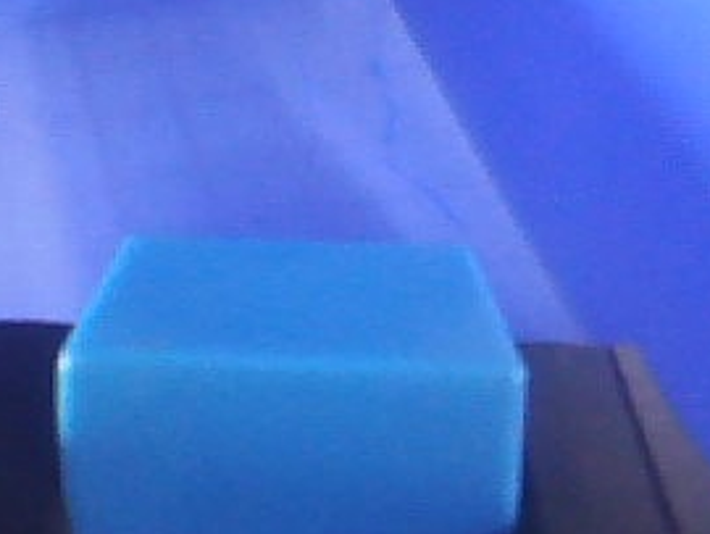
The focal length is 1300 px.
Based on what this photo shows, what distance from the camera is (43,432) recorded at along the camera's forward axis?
9.4 centimetres

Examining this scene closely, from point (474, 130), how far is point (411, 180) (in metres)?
0.026

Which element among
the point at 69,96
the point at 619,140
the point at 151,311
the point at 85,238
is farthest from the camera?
the point at 69,96

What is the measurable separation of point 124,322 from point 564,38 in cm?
27.4

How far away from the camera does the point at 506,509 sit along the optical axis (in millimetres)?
93

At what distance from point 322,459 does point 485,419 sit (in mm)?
12

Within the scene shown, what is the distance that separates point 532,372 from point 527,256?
0.965 feet

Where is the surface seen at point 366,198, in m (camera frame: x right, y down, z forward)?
(0.004, -0.022, 0.412)

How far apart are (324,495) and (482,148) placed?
1.093ft

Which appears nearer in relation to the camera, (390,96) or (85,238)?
(85,238)

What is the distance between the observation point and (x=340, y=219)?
0.406m

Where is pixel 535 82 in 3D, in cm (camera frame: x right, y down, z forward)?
(5.1, -5.3, 37.4)

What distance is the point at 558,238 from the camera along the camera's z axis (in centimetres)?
37.9

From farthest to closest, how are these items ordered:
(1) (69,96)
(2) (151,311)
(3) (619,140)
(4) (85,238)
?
(1) (69,96) → (4) (85,238) → (3) (619,140) → (2) (151,311)

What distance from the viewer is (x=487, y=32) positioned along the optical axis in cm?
39.7

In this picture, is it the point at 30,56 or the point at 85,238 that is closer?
the point at 85,238

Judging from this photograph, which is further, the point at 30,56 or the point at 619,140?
the point at 30,56

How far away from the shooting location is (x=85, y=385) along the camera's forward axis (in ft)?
0.294

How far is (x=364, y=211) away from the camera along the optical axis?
40.9 cm

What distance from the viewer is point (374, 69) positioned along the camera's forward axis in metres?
0.449

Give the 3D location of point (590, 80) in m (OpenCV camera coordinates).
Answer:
(0.061, -0.049, 0.343)

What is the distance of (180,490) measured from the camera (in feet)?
0.303

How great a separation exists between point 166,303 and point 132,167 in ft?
1.045
